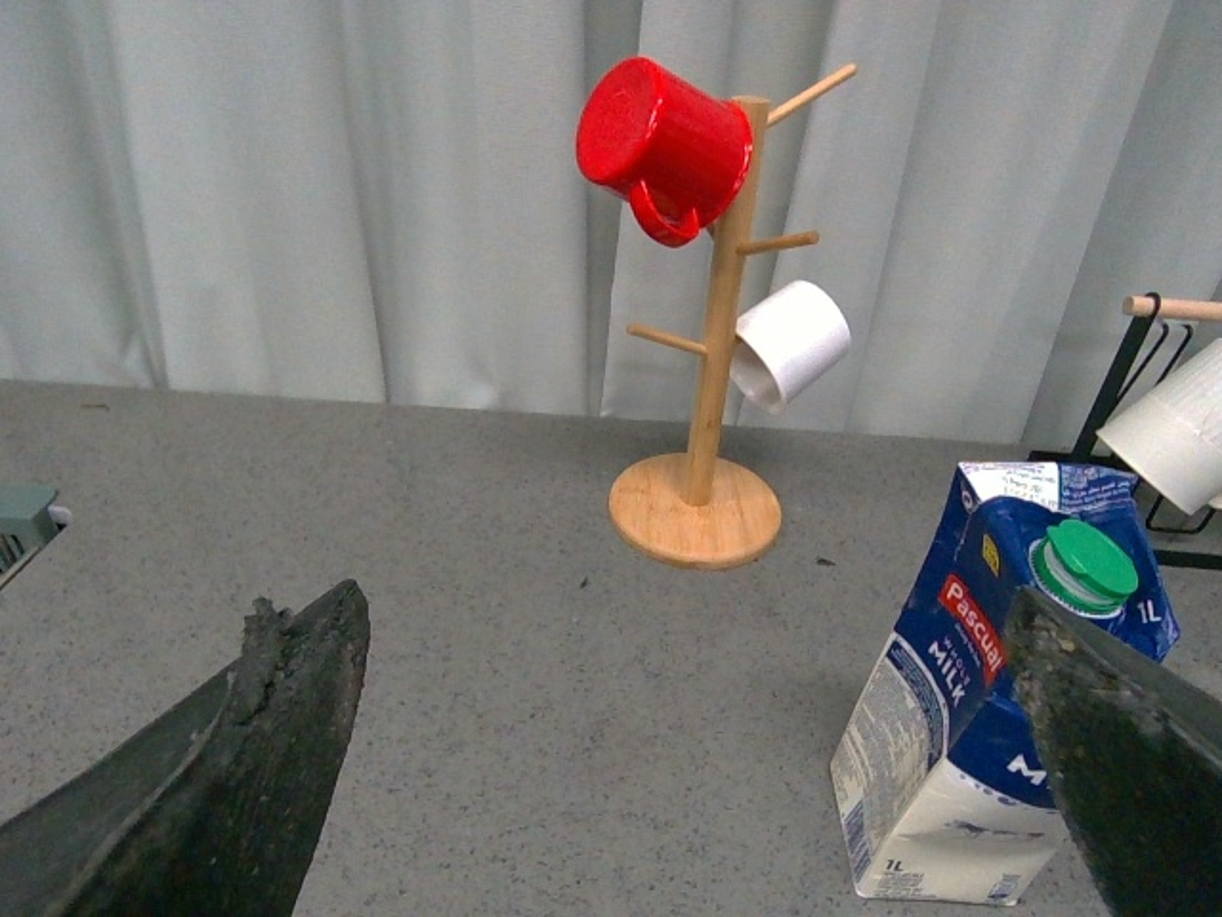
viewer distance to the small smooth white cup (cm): 49.5
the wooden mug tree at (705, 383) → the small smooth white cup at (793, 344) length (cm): 6.2
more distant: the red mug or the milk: red mug
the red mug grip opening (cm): 9.3
